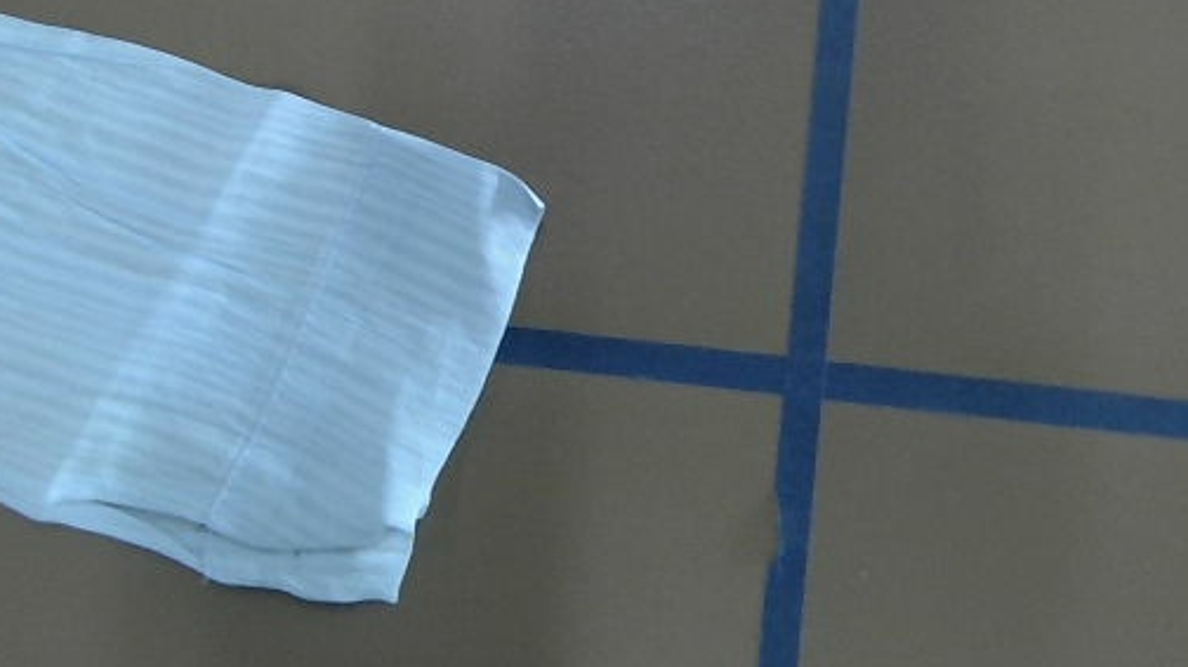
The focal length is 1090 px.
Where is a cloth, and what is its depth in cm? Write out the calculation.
Position in the image: (180, 309)
Edges: (37, 516), (186, 62)
Span in pixels = √((186 - 37)² + (516 - 62)²) = 478 px
Actual span ≈ 12.2 cm
Distance from the camera = focal length × actual span / span in pixels = 1090 × 12.2 / 478 = 27.8 cm
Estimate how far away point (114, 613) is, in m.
0.28
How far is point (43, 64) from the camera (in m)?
0.29
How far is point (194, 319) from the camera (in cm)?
28.0
